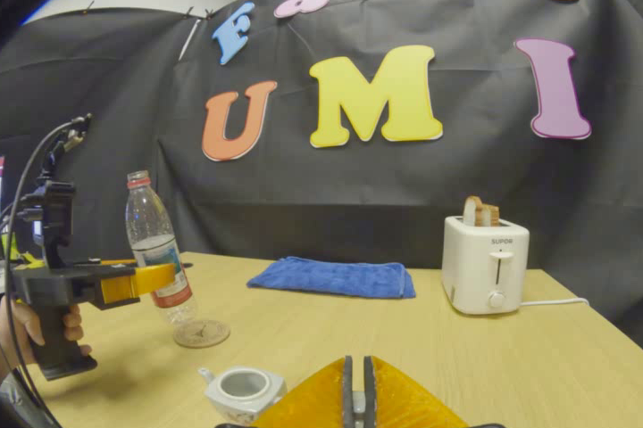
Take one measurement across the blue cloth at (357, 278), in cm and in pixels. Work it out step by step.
Actual span ≈ 35.9 cm
Edges: (260, 273), (412, 282)
Span in pixels = √((412 − 260)² + (282 − 273)²) = 152 px
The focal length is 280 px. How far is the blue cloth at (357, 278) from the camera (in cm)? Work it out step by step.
Depth = focal length × actual span ÷ span in pixels = 280 × 35.9 ÷ 152 = 66.1 cm
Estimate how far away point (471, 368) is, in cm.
29.6
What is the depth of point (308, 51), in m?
0.724
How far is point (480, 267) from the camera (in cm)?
42.1
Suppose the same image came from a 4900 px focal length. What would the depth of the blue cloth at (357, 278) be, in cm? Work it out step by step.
Depth = focal length × actual span ÷ span in pixels = 4900 × 35.9 ÷ 152 = 1157.3 cm
